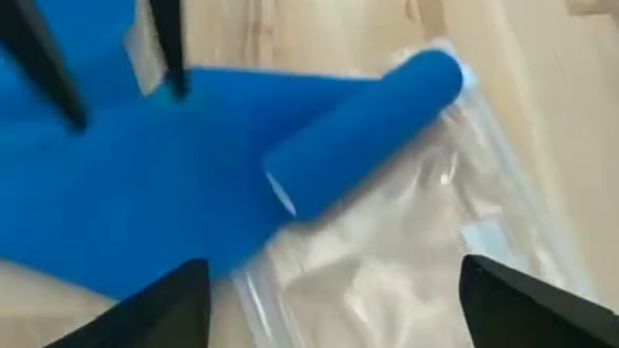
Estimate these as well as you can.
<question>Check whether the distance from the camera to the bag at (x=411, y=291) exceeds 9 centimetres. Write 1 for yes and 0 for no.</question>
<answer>1</answer>
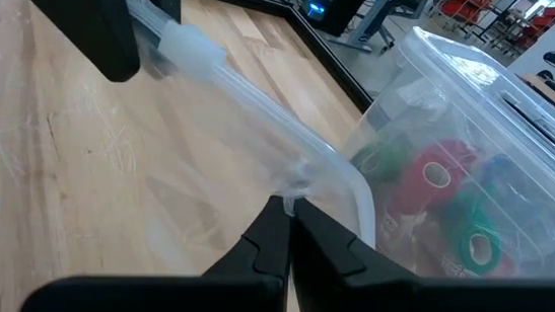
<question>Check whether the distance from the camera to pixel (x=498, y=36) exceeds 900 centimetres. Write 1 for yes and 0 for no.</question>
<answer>0</answer>
